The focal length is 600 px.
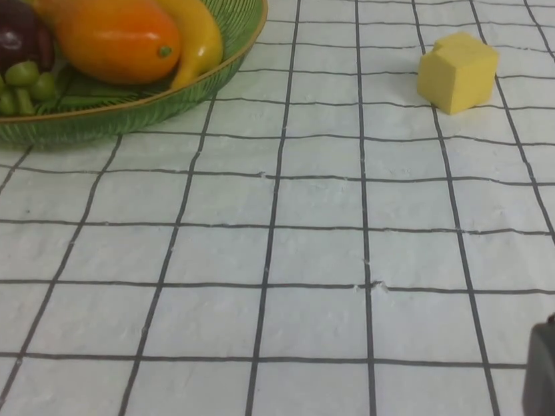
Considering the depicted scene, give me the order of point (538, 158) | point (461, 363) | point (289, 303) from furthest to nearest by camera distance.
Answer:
point (538, 158) → point (289, 303) → point (461, 363)

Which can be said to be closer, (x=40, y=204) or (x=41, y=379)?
(x=41, y=379)

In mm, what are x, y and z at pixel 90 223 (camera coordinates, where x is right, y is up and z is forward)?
(-95, -8, 320)

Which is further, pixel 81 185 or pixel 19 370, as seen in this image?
pixel 81 185

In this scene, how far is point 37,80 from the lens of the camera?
1.261ft

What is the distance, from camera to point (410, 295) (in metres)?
0.28

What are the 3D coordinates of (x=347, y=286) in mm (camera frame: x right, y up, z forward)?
(33, -37, 280)

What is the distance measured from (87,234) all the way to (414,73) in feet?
0.81

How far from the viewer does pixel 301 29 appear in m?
0.48

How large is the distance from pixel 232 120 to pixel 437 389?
219 mm

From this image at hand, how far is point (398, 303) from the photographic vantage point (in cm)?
27.1

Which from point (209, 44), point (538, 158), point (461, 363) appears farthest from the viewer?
point (209, 44)

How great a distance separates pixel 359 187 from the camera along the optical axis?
33.3cm

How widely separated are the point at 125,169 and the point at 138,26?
0.296 ft

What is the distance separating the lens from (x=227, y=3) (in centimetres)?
46.1

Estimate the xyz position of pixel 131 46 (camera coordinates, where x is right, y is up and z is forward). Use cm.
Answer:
(-8.7, 9.7, 37.8)

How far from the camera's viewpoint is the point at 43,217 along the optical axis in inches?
12.82

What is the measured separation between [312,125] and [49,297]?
18.3 centimetres

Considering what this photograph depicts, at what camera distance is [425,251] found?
0.29m

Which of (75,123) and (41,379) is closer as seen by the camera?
(41,379)

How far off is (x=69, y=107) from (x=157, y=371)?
8.63 inches

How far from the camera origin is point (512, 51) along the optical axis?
0.45 meters

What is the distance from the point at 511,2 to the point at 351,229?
319 millimetres
